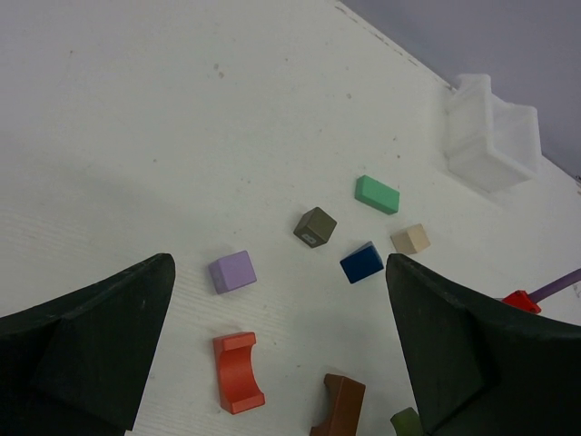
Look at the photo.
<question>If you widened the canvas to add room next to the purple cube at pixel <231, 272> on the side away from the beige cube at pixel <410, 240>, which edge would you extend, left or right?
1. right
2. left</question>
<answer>2.</answer>
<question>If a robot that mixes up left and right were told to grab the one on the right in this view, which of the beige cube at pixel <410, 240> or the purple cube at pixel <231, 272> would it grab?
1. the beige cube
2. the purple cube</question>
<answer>2.</answer>
